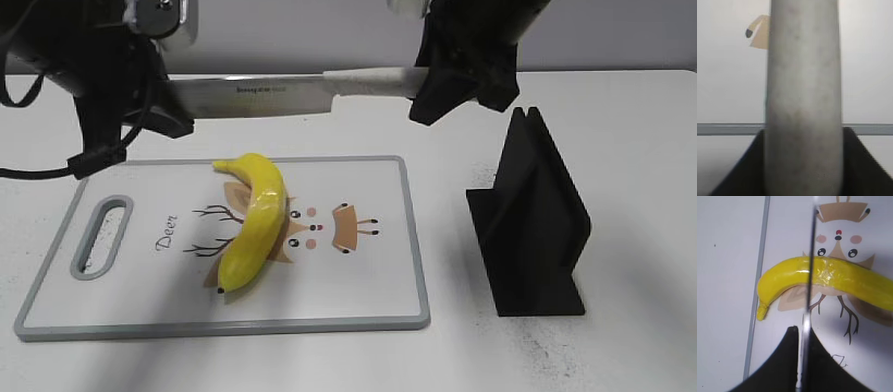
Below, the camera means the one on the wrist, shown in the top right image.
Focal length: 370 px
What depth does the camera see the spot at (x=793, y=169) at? Approximately 8.2 cm.
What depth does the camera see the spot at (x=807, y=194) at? Approximately 8.3 cm.
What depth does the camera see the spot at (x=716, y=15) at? Approximately 27.1 cm.
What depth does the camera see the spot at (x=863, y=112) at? Approximately 27.8 cm.
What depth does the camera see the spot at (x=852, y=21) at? Approximately 27.6 cm.
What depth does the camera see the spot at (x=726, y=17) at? Approximately 27.1 cm.
